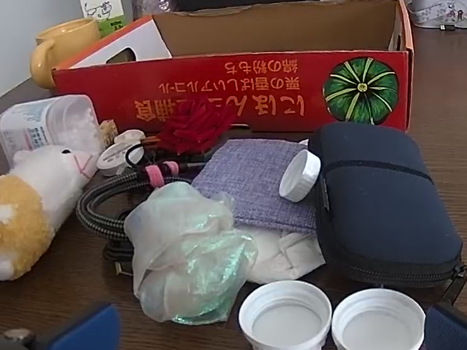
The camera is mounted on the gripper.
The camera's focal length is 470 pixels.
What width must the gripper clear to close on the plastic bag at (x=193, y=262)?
5.8 cm.
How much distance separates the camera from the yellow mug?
57.0 cm.
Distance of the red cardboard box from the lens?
35.2 cm.
